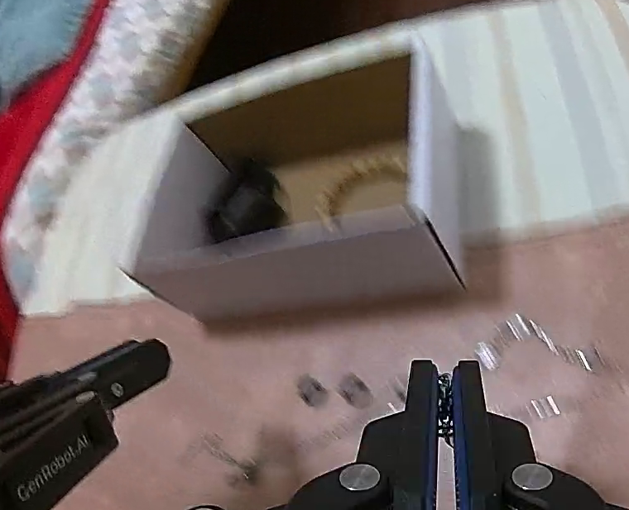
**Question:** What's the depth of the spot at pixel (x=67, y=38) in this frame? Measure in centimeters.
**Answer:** The spot at pixel (x=67, y=38) sits about 67.6 centimeters away.

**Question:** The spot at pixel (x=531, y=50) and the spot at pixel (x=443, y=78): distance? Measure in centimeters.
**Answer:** Roughly 6.6 centimeters.

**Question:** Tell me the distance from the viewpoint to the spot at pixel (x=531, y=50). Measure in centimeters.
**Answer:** Roughly 30.8 centimeters from the viewpoint.

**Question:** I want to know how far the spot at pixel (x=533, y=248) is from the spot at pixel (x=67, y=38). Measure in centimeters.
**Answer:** Close to 74.2 centimeters.

